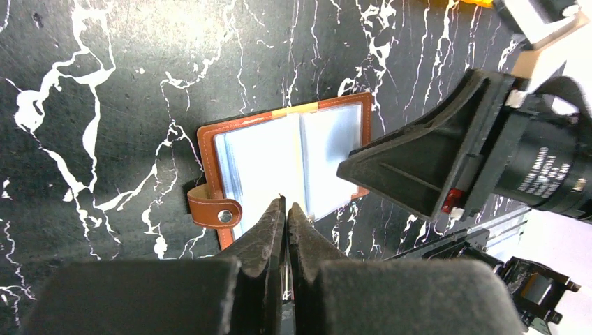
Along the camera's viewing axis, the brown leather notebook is 241mm out.
